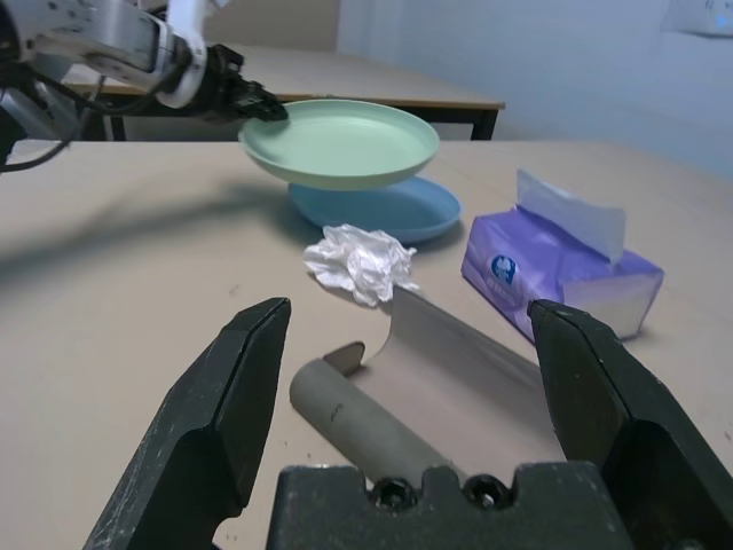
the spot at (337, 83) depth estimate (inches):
55.6
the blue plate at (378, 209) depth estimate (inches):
20.1
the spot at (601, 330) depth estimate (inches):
3.9
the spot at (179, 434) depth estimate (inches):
2.9
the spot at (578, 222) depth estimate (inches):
12.8
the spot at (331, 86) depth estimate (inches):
53.2
